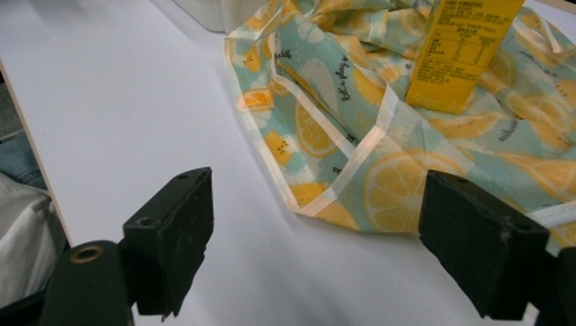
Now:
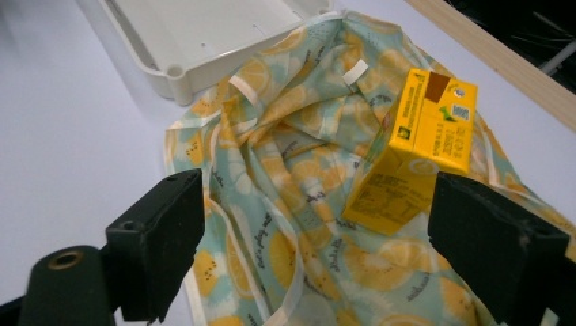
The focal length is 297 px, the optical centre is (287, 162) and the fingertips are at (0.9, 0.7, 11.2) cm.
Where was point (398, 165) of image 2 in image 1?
out of view
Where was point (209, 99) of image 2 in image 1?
[261, 15]
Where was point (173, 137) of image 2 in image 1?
[230, 47]
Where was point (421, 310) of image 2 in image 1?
[518, 147]
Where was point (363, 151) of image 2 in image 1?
[412, 54]
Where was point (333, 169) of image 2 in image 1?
[387, 68]
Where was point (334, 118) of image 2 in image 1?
[382, 22]
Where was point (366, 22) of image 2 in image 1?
out of view
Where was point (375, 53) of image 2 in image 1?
out of view
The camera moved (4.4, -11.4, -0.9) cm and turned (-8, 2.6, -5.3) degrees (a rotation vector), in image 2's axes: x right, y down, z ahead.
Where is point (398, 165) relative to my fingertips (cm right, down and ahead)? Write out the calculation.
Same point in image 1: out of view, so can't triangulate
Depth ≈ 15.6 cm
Right of the camera = (x - centre x) * depth / focal length = (398 - 287) * 15.6 / 297 = 5.8 cm
Down from the camera = (y - centre y) * depth / focal length = (165 - 162) * 15.6 / 297 = 0.2 cm
Offset = (right, down, depth) - fingertips = (5.8, 0.2, 15.6) - (0.9, 0.7, 11.2) = (4.9, -0.5, 4.4) cm
If I closed now, would that point be between the fingertips? no
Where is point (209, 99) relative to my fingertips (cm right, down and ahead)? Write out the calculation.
Same point in image 1: (261, 15)
Lens distortion: small
With the camera's turn undone = (261, 15) rotated by (8, -2.6, 5.3) degrees = (262, -44)
Parallax in y = -44 - 99 = -143 px
Pixels from centre = -44 - 162 = -206 px
Depth = (focal length * move down - pixels from centre * move ahead) / parallax = (297 * (-11.4) - (-206) * (-0.9)) / (-143) = (-3385.8 - 185.4) / (-143) = -3571.2 / (-143) = 25.0 cm
Right of the camera = (x - centre x) * depth / focal length = (209 - 287) * 25.0 / 297 = -6.6 cm
Down from the camera = (y - centre y) * depth / focal length = (99 - 162) * 25.0 / 297 = -5.3 cm
Offset = (right, down, depth) - fingertips = (-6.6, -5.3, 25.0) - (0.9, 0.7, 11.2) = (-7.5, -6.0, 13.8) cm
If I closed now, would that point be between the fingertips? no
